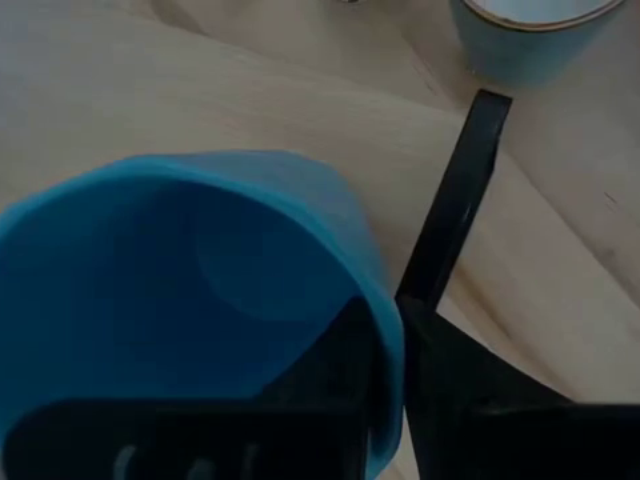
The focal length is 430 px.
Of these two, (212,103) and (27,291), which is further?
(212,103)

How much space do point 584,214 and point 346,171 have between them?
0.627 ft

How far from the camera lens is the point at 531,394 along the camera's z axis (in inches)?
2.29

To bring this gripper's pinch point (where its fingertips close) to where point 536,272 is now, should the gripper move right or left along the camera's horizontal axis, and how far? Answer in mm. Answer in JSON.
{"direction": "right", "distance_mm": 128}

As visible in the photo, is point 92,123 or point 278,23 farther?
point 278,23

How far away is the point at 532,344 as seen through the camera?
11.05 inches

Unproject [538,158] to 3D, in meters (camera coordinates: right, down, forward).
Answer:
(0.146, -0.055, 0.278)

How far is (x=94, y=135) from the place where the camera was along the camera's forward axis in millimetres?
211

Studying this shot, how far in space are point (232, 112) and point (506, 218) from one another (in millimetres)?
195

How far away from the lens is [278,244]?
0.167 meters

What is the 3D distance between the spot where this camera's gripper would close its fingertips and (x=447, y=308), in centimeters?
20.6

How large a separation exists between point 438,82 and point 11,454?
31.1 cm

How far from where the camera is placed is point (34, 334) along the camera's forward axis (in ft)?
0.351

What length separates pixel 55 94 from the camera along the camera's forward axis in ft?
0.721

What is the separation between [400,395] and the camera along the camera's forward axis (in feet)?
0.276

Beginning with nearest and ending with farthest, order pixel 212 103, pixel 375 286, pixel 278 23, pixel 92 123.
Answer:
pixel 375 286, pixel 212 103, pixel 92 123, pixel 278 23

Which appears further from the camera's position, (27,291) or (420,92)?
(420,92)

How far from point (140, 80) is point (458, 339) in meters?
0.188

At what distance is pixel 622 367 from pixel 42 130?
1.186ft

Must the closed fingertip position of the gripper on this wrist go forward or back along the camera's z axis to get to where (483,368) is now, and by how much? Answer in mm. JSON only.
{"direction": "back", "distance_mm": 42}

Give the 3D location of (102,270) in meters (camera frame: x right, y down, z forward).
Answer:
(-0.061, 0.008, 0.125)

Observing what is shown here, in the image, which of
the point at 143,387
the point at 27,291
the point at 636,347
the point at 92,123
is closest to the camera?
the point at 27,291

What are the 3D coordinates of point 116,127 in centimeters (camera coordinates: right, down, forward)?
(-9.4, -5.2, 20.7)

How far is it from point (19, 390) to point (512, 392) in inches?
4.12

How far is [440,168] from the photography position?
157 millimetres

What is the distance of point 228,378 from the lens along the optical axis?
141 mm

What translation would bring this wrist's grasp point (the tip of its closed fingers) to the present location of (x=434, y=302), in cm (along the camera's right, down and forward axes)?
(2.0, 0.1, 3.3)
